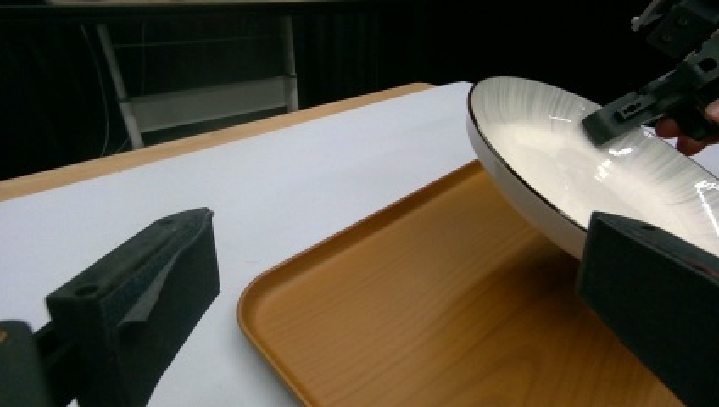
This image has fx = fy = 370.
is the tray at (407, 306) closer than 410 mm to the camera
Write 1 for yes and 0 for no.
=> 1
